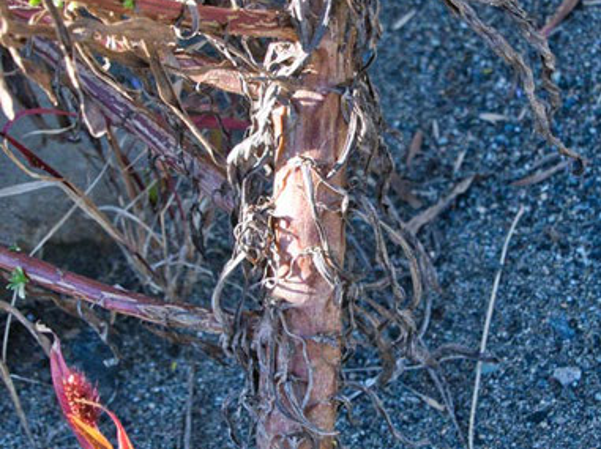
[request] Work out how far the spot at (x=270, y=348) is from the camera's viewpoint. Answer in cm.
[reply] Approximately 53.7 cm.
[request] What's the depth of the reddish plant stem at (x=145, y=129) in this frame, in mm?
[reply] I'd estimate 570 mm.
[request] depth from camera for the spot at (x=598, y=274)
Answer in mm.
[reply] Around 678 mm.
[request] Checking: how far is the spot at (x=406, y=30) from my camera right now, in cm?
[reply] 77.7 cm, roughly.
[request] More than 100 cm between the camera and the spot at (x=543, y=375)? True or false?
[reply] false
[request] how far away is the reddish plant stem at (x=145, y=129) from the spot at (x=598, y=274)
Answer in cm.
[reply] Approximately 20.5 cm.
